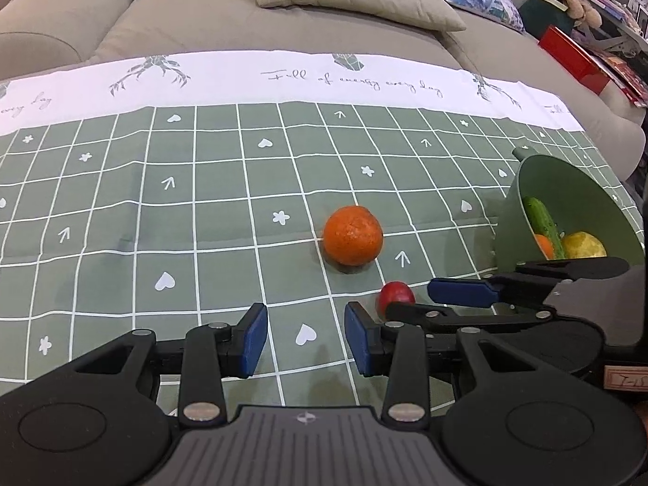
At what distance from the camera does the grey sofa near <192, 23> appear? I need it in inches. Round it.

21 in

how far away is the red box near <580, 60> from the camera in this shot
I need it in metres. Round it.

0.75 m

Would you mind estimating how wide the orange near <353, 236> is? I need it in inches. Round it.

2 in

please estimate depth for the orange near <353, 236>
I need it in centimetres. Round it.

25 cm

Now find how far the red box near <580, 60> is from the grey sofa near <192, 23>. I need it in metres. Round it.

1.11 m

